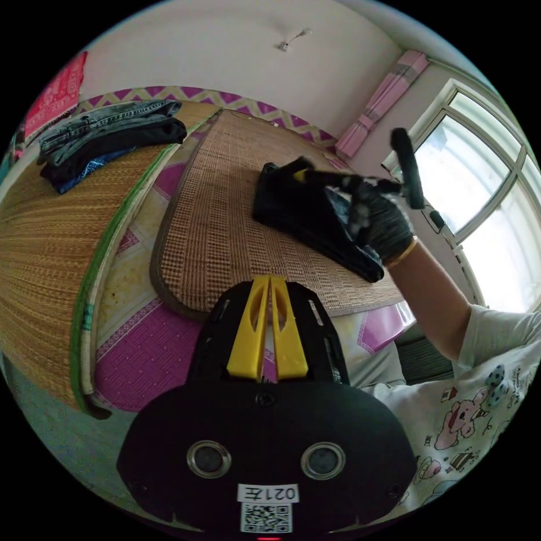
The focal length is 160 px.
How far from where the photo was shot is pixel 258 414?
0.040 metres

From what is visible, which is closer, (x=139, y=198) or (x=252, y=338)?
(x=252, y=338)

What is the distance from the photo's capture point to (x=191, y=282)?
0.197 meters

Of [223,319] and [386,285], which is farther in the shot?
[386,285]

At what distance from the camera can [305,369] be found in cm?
6.0

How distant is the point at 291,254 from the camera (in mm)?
307

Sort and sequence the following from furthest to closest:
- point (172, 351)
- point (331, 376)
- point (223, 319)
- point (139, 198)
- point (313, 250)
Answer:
point (313, 250)
point (139, 198)
point (172, 351)
point (223, 319)
point (331, 376)

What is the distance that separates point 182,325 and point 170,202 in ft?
0.728

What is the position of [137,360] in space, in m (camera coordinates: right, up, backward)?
(-0.146, -0.097, -0.126)

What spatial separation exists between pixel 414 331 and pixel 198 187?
164.5 cm

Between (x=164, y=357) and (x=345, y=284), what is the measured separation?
34.6cm

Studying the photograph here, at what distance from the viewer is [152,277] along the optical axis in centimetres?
17.9

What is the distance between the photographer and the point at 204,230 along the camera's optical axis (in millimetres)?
249

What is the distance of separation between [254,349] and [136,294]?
7.23 inches

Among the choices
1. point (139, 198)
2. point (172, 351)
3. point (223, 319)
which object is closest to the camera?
point (223, 319)

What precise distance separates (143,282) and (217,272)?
102mm

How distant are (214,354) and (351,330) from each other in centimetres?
29.1

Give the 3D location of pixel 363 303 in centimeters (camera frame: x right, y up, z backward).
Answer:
(20.9, -7.4, -32.8)

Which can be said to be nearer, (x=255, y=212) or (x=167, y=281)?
(x=167, y=281)

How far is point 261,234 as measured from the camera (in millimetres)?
301

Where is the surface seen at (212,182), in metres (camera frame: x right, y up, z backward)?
(-0.131, 0.200, -0.326)

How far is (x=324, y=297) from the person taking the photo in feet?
0.932

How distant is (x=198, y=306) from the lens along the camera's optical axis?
0.610 feet
